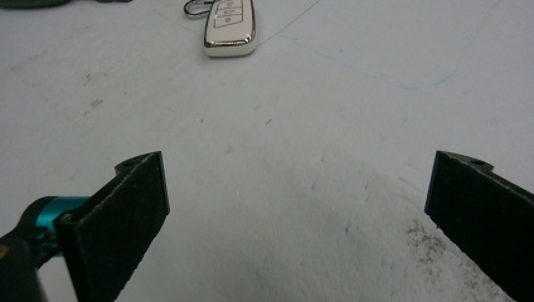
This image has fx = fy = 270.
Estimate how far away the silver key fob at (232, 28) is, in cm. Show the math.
Actual size ≈ 3.8 cm
Edge pixels: (205, 28), (255, 28)
Apparent size = 255 - 205 = 50 px
Depth = focal length × actual size / apparent size = 270 × 3.8 / 50 = 20.5 cm
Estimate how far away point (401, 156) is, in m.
0.159
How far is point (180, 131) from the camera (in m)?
0.176
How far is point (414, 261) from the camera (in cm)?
12.8
